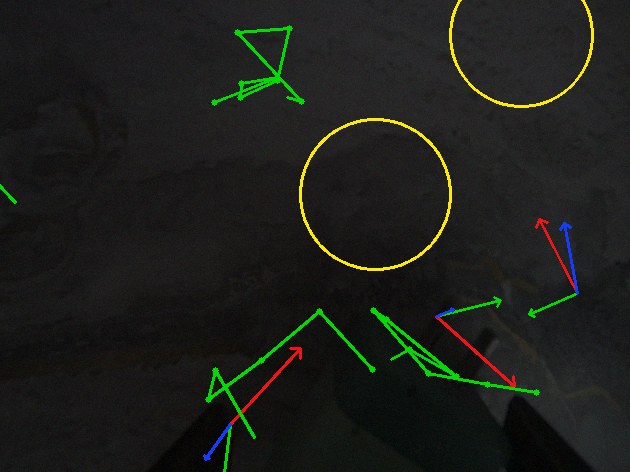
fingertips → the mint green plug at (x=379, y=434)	2.4 centimeters.
